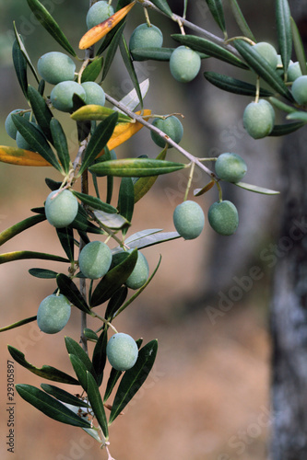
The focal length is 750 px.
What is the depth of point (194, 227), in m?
0.397
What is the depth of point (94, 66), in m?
0.403
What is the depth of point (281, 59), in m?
0.385
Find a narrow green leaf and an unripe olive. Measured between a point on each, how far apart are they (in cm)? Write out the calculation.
Narrow green leaf: pixel (135, 167), depth ≈ 38.9 cm
Unripe olive: pixel (53, 314), depth ≈ 40.7 cm
Offset in the image plane ≈ 8.9 cm
Depth offset = 40.7 − 38.9 = 1.8 cm
Total distance = √(offset in the image plane² + depth offset²) = √(8.9² + 1.8²) = 9.1 cm
